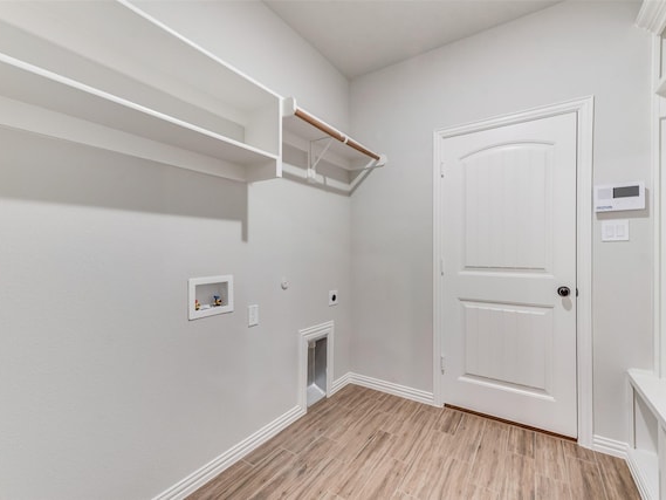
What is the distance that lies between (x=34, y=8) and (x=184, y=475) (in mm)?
1958

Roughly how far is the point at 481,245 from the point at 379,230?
0.81 meters

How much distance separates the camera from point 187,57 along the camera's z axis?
1.25 metres

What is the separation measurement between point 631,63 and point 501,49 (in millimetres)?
727

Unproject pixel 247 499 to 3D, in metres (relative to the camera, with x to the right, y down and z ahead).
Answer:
(-0.40, 1.19, 1.44)

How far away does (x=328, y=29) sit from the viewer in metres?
2.06

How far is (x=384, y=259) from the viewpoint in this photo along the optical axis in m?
2.48

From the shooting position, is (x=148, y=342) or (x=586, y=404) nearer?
(x=148, y=342)

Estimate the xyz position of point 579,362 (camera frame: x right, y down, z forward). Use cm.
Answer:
(149, 68, 170)

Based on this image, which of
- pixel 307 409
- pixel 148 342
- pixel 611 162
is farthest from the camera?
pixel 307 409

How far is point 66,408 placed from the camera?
1.12 meters

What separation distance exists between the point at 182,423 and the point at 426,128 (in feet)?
7.99

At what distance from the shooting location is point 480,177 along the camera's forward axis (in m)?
2.04

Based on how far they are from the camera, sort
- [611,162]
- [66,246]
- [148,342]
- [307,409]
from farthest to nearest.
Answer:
[307,409]
[611,162]
[148,342]
[66,246]

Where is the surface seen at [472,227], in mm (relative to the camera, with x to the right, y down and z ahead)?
(1008, -160, 2072)

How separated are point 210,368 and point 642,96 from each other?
277cm

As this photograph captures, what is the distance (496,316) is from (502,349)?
0.22 m

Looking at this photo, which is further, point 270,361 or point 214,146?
point 270,361

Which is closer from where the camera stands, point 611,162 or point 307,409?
point 611,162

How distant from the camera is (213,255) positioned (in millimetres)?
1592

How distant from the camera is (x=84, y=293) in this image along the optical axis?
1.16m

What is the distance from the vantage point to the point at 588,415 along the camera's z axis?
5.50ft

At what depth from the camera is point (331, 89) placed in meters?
2.45
